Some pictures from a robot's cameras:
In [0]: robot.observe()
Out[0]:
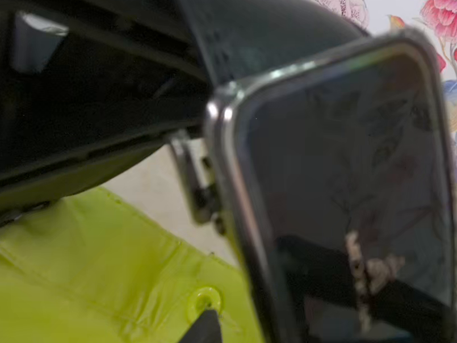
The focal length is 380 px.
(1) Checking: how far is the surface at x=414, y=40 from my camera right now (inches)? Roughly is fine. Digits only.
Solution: 2
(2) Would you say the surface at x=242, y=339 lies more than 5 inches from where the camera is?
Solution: yep
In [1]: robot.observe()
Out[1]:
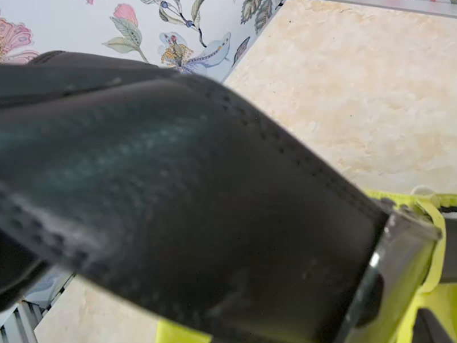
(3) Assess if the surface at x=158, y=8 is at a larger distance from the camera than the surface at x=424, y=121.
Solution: yep
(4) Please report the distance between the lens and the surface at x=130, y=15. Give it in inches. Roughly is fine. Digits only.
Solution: 28
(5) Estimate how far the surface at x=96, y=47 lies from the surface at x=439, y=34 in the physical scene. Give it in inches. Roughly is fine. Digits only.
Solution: 22
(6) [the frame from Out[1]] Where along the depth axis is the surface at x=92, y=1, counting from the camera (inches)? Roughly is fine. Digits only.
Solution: 26
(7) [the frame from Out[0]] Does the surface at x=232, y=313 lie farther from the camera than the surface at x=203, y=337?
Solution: yep
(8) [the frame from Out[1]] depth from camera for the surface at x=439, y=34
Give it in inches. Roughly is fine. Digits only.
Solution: 19
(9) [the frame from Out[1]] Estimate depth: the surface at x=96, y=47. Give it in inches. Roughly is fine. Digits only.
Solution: 28
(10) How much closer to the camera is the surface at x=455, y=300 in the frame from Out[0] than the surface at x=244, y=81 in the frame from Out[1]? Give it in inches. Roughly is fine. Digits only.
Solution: 25
